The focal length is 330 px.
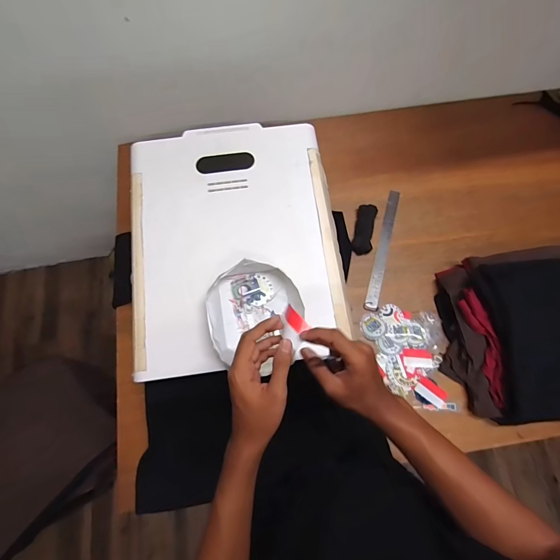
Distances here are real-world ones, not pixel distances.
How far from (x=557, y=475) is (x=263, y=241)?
1652 millimetres

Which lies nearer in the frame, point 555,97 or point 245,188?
point 245,188

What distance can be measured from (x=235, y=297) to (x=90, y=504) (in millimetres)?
1295

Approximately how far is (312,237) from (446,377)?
0.435 meters

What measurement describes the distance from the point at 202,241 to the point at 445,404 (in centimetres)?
62.5

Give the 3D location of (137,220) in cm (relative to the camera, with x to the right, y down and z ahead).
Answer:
(-28.7, -12.1, 66.9)

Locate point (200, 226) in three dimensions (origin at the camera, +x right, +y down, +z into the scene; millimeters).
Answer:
(-163, -108, 675)

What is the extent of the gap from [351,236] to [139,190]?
50.4 cm

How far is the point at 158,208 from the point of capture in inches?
26.44

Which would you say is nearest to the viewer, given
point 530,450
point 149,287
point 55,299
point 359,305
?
point 149,287

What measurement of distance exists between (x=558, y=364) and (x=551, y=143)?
0.887 m

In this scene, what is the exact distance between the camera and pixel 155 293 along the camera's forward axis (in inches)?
24.73

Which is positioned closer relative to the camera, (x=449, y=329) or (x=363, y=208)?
(x=449, y=329)

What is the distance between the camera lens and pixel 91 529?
4.292 feet

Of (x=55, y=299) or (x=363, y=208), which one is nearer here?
(x=363, y=208)

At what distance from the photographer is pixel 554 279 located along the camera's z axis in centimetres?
119.0

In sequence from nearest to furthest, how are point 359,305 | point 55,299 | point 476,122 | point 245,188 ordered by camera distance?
point 245,188
point 359,305
point 476,122
point 55,299

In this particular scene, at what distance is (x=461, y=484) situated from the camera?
38.5 cm

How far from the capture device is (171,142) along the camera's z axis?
2.310 ft

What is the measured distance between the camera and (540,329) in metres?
1.322

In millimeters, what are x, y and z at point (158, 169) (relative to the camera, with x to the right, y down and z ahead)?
(-254, -230, 691)

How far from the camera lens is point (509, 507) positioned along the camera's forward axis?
37.3 cm

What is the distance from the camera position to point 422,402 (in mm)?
726
